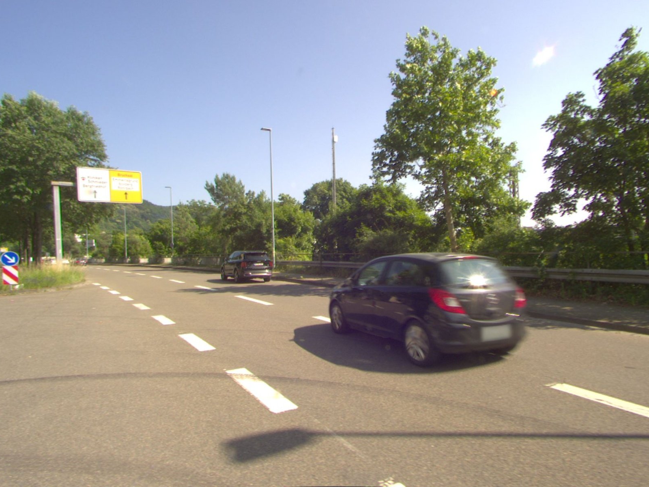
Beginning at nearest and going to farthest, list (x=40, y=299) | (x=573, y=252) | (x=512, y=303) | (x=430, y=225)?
(x=512, y=303)
(x=573, y=252)
(x=40, y=299)
(x=430, y=225)

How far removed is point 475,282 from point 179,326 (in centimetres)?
625

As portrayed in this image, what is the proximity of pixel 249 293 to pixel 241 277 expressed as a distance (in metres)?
5.36

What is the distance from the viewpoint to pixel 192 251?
51983mm

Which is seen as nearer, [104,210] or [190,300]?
[190,300]

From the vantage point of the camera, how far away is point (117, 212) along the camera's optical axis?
34860 millimetres

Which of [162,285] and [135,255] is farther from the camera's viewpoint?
[135,255]

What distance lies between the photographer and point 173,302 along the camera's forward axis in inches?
505

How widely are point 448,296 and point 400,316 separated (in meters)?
1.00

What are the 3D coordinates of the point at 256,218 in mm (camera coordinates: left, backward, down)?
(5638, -33325, -1996)

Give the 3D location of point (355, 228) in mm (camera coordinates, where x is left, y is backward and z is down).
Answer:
(-1690, -21931, -787)

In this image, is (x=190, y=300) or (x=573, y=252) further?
(x=190, y=300)

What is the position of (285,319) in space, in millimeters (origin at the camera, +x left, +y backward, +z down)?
(894, -9234, 1702)

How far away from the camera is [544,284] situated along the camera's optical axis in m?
11.5

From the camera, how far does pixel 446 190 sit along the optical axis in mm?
16909

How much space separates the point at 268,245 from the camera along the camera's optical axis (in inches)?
1273

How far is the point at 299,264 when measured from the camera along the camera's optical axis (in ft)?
87.9

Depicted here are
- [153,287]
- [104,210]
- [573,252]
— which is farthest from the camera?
[104,210]

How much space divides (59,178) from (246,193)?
557 inches

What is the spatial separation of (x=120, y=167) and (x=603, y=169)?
31.3m

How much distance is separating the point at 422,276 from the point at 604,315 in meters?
5.22

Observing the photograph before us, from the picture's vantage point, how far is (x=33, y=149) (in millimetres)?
27110

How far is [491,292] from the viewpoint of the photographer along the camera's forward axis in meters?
4.74
